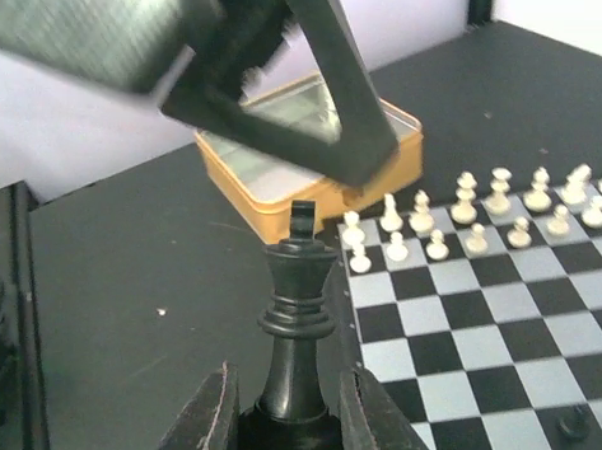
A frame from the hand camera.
Operator: Let's figure out how wide the black pawn near [574, 426] is.
Robot: 1.7 cm
Operator: Say the depth of the board.
Robot: 33.7 cm
Operator: Tell me the distance from the camera to the black pawn near [574, 426].
Robot: 28.6 cm
